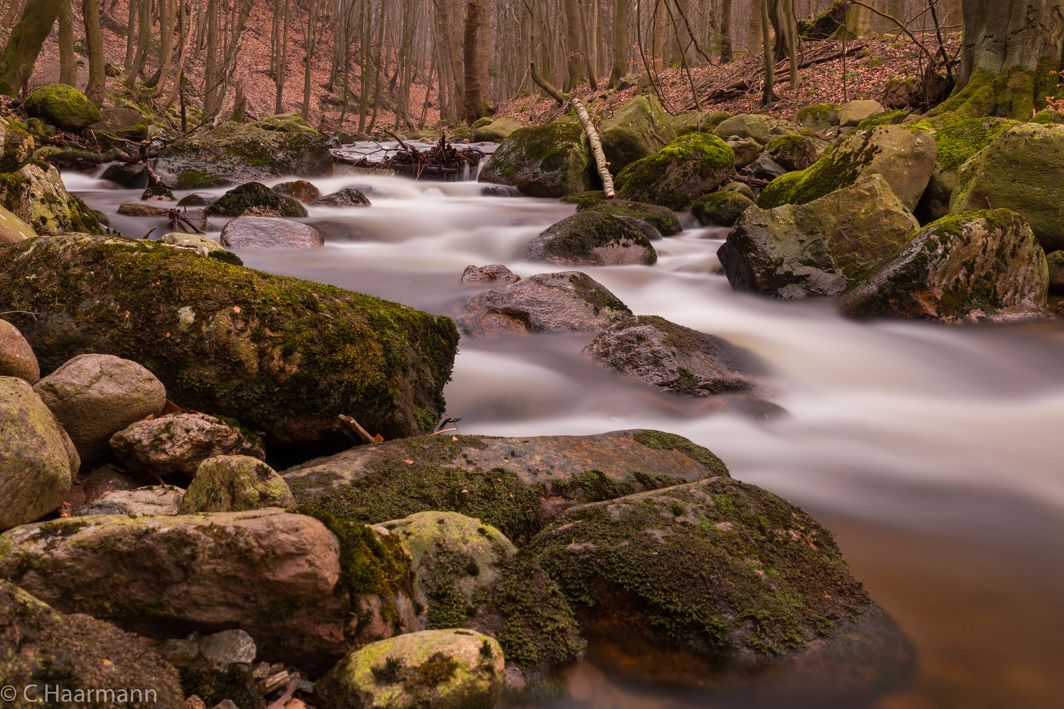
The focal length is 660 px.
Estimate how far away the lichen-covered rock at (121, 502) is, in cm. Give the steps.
Edges: (71, 511), (179, 504)
Physical size: about 35.1 cm
Apparent size = sqrt((179 - 71)^2 + (511 - 504)^2) = 108 px
Depth = focal length * physical size / apparent size = 660 * 35.1 / 108 = 214.5 cm
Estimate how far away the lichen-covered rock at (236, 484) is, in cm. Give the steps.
Edges: (179, 505), (294, 498)
Physical size: about 34.1 cm
Apparent size = sqrt((294 - 179)^2 + (505 - 498)^2) = 115 px
Depth = focal length * physical size / apparent size = 660 * 34.1 / 115 = 195.7 cm
